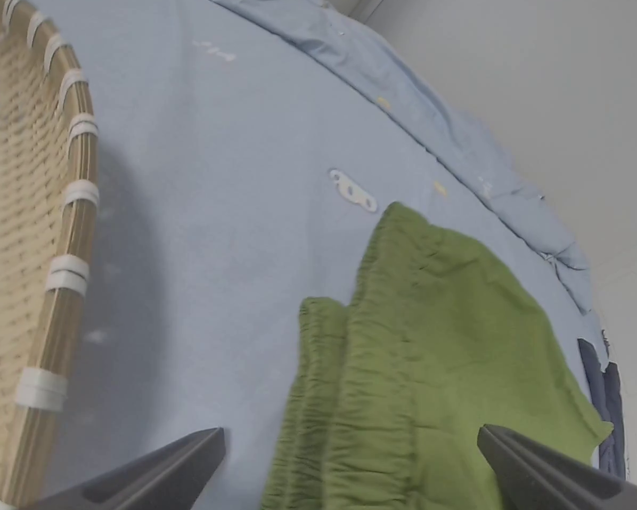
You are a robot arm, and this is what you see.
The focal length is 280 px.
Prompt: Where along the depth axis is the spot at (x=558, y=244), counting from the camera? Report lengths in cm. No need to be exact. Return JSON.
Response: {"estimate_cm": 56}

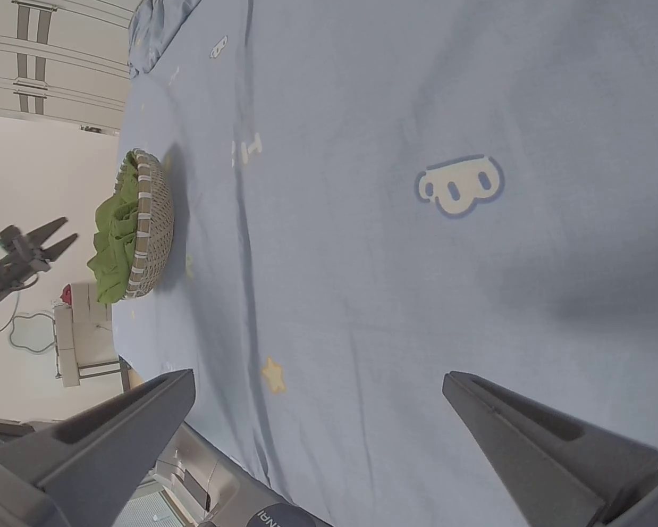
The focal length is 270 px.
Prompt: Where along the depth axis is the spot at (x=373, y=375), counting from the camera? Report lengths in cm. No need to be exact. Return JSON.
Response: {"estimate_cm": 19}

